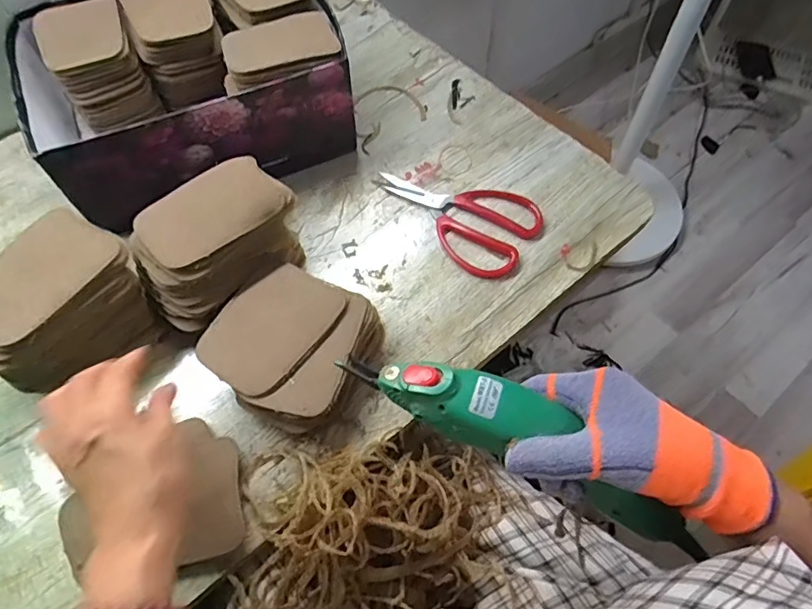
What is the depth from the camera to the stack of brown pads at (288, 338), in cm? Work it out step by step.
Edge pixels: (343, 288), (252, 412)
Physical size across the view ~ 13.7 cm
Size in the image = sqrt((343 - 252)**2 + (412 - 288)**2) = 154 px
Focal length ~ 530 px
Depth = focal length * physical size / size in the image = 530 * 13.7 / 154 = 47.1 cm
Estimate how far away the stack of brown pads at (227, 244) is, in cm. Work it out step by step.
Edge pixels: (145, 286), (293, 191)
Physical size across the view ~ 16.5 cm
Size in the image = sqrt((293 - 145)**2 + (286 - 191)**2) = 176 px
Depth = focal length * physical size / size in the image = 530 * 16.5 / 176 = 49.7 cm
